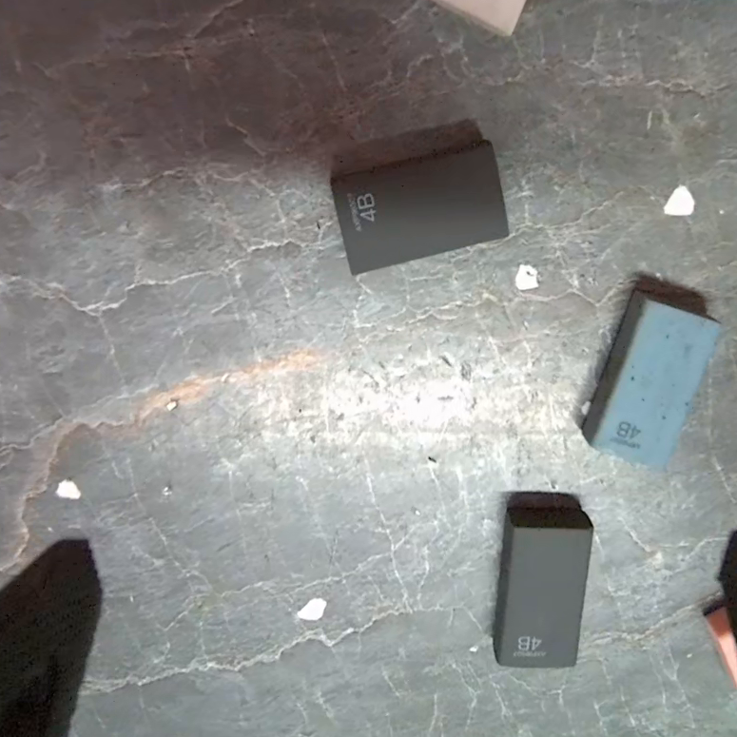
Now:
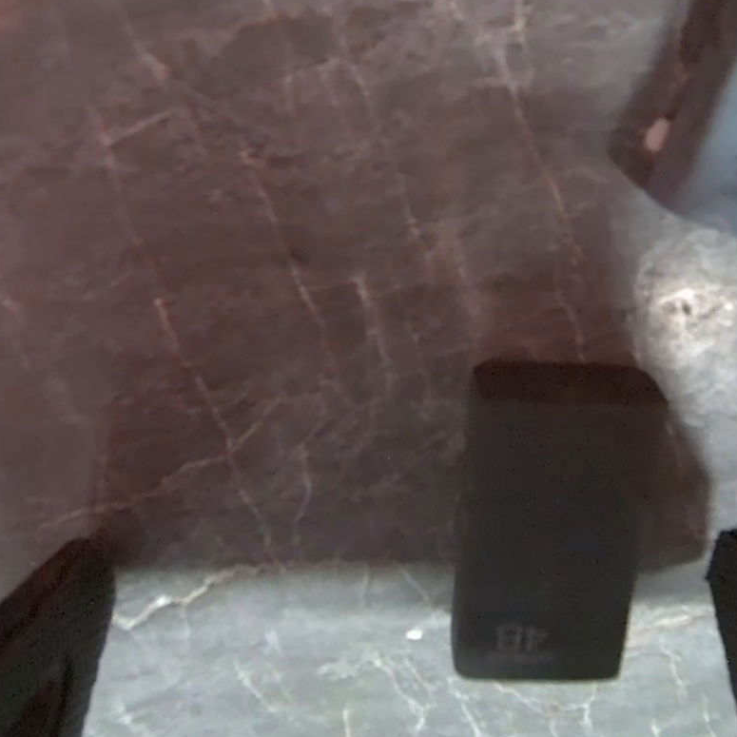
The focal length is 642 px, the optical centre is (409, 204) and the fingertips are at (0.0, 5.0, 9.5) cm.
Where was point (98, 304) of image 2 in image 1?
[341, 481]
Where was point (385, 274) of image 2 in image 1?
[469, 467]
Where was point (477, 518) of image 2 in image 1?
[510, 582]
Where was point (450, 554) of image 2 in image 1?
[493, 603]
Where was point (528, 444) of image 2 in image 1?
[532, 547]
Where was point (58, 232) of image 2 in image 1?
[330, 449]
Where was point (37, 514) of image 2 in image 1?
[296, 583]
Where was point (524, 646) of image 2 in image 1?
[531, 648]
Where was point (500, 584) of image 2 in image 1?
[519, 616]
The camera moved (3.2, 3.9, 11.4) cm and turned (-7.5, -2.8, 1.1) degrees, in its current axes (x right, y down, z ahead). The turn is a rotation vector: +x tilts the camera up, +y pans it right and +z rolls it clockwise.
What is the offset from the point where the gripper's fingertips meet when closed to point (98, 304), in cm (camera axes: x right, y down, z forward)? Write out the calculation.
Match in image 1: (341, 481)
Lens distortion: small
Corrected for the turn = (341, 481) rotated by (7.5, 2.8, -1.1) degrees = (379, 386)
Disparity in x = 379 − 98 = 281 px
Pixels from centre = 379 − 409 = -30 px
Depth = (focal length × move right − pixels from centre × move ahead) ÷ disparity = (642 × 3.2 − (-30) × 11.4) ÷ 281 = (2054.4 − (-342)) ÷ 281 = 2396.4 ÷ 281 = 8.5 cm
Right of the camera = (x − centre x) × depth ÷ focal length = (98 − 409) × 8.5 ÷ 642 = -4.1 cm
Down from the camera = (y − centre y) × depth ÷ focal length = (304 − 204) × 8.5 ÷ 642 = 1.3 cm
From the fingertips = (right, down, depth) − fingertips = (-4.1, 1.3, 8.5) − (0.0, 5.0, 9.5) = (-4.1, -3.7, -1.0) cm
Would the fingertips close on that exact spot? no
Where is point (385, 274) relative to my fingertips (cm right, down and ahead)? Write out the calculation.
Match in image 1: (469, 467)
Lens distortion: small
Corrected for the turn = (469, 467) rotated by (7.5, 2.8, -1.1) degrees = (502, 373)
Disparity in x = 502 − 385 = 117 px
Pixels from centre = 502 − 409 = 93 px
Depth = (focal length × move right − pixels from centre × move ahead) ÷ disparity = (642 × 3.2 − 93 × 11.4) ÷ 117 = (2054.4 − 1060.2) ÷ 117 = 994.2 ÷ 117 = 8.5 cm
Right of the camera = (x − centre x) × depth ÷ focal length = (385 − 409) × 8.5 ÷ 642 = -0.3 cm
Down from the camera = (y − centre y) × depth ÷ focal length = (274 − 204) × 8.5 ÷ 642 = 0.9 cm
From the fingertips = (right, down, depth) − fingertips = (-0.3, 0.9, 8.5) − (0.0, 5.0, 9.5) = (-0.3, -4.1, -1.0) cm
Would the fingertips close on that exact spot? no
